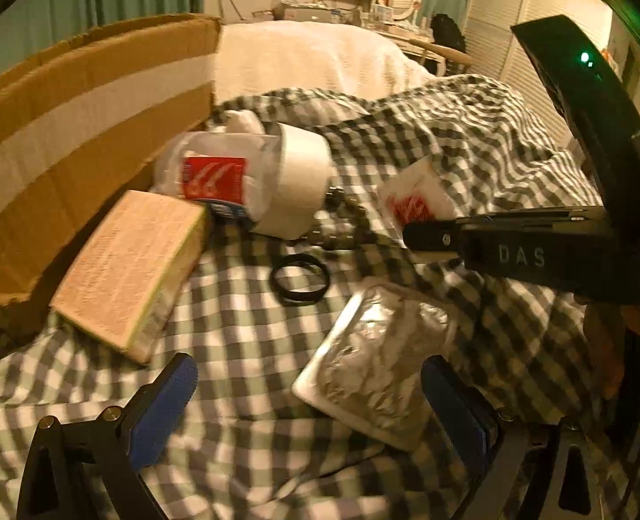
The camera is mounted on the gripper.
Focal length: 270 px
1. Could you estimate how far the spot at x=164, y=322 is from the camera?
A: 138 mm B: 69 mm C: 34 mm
A
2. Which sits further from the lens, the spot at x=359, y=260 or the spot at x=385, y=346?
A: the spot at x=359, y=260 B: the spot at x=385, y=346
A
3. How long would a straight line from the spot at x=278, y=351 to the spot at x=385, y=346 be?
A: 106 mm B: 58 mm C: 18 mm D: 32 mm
B
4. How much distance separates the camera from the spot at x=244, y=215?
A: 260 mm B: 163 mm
B
